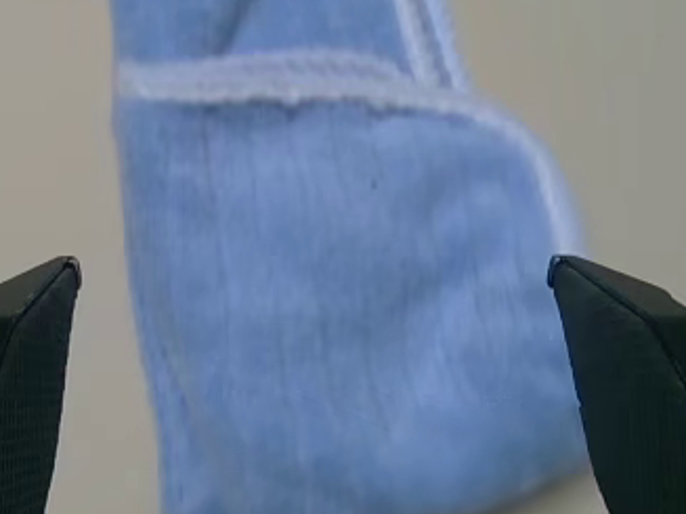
As far as I can tell, the surface at (x=168, y=231) is 23.4cm from the camera.
Going straight from the surface at (x=170, y=238) to the surface at (x=168, y=231) covers 0.2cm.
The z-distance from the camera to the surface at (x=405, y=30) is 28.8cm.
Ranking the surface at (x=170, y=238) and the surface at (x=609, y=147) by depth, the farther comes out as the surface at (x=609, y=147).
The distance of the surface at (x=405, y=30) from the surface at (x=609, y=147) is about 8.0cm.
As far as I can tell, the surface at (x=305, y=59) is 27.0cm from the camera.
